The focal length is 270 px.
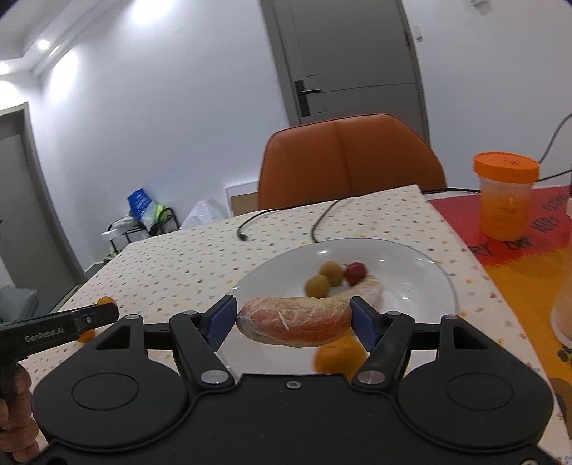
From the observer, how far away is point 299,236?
42.2cm

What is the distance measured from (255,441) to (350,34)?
179.5 centimetres

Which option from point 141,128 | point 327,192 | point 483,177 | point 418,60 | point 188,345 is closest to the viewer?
point 188,345

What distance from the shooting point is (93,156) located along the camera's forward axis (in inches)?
68.82

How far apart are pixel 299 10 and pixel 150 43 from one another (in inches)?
42.19

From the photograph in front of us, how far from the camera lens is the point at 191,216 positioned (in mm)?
1690

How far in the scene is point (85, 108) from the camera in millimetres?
1555

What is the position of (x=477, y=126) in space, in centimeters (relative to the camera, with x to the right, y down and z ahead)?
(80.2, -48.4, 90.0)

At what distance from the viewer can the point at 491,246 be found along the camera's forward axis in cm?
28.6

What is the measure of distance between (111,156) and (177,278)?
201.7 centimetres

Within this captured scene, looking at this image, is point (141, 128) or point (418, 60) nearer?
point (418, 60)

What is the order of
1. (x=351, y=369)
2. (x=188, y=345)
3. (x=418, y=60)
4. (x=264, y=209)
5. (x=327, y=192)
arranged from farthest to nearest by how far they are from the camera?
(x=418, y=60)
(x=327, y=192)
(x=264, y=209)
(x=351, y=369)
(x=188, y=345)

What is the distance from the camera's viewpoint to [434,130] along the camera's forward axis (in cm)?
138.5

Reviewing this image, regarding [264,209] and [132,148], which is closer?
[264,209]

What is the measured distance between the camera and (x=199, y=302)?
0.317 metres

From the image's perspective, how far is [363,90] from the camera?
4.654 ft

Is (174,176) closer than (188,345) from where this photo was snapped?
No

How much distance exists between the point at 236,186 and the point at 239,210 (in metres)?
0.161

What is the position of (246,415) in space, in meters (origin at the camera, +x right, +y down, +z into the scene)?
(-0.010, 0.036, 0.044)

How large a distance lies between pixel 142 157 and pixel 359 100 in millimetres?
1586

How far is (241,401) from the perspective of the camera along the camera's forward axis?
4.9 cm

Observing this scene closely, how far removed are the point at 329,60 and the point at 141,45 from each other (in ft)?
4.518

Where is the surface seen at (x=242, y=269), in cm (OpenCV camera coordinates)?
(-7.3, 4.7, 37.0)
